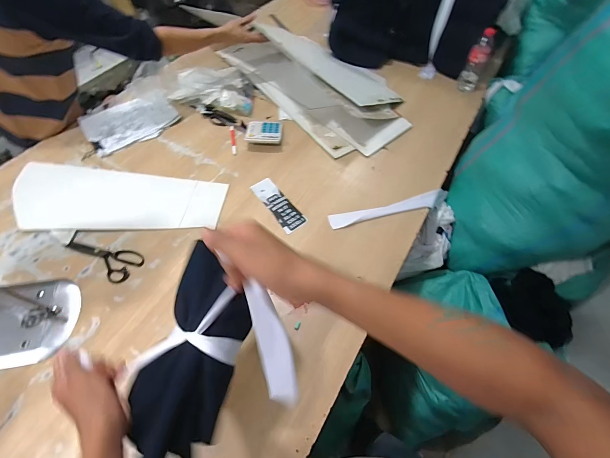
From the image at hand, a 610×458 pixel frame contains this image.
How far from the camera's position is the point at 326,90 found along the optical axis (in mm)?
1052

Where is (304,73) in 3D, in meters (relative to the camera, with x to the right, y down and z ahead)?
(-0.001, -0.551, 1.071)

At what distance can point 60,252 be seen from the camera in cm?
78.9

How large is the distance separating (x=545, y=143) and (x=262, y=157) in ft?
2.634

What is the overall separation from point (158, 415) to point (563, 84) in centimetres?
108.4

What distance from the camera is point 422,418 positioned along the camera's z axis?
118.6cm

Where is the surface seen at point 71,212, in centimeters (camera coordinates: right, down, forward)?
(-65.1, -4.7, 84.3)

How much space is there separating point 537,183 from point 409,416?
0.974 meters

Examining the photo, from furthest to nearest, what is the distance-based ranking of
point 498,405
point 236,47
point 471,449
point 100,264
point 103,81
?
point 103,81 > point 236,47 > point 471,449 > point 100,264 > point 498,405

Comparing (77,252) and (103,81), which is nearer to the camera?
(77,252)

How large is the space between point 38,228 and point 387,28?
1500mm

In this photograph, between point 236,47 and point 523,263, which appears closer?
point 523,263

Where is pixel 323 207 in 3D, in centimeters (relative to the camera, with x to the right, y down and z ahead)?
(5.6, -6.4, 89.7)

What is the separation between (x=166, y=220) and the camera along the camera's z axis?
2.854 feet

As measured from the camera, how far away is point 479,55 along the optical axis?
1.163 m

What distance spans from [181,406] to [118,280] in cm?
46.1

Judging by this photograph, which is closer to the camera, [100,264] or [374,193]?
[100,264]

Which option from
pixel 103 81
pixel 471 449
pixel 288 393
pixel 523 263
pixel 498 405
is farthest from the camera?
pixel 103 81

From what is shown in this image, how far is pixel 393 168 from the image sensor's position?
1012mm

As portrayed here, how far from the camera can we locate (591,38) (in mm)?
691

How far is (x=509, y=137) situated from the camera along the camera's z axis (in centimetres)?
86.9

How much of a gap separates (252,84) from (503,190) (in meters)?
0.966

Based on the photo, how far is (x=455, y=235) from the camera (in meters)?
1.030
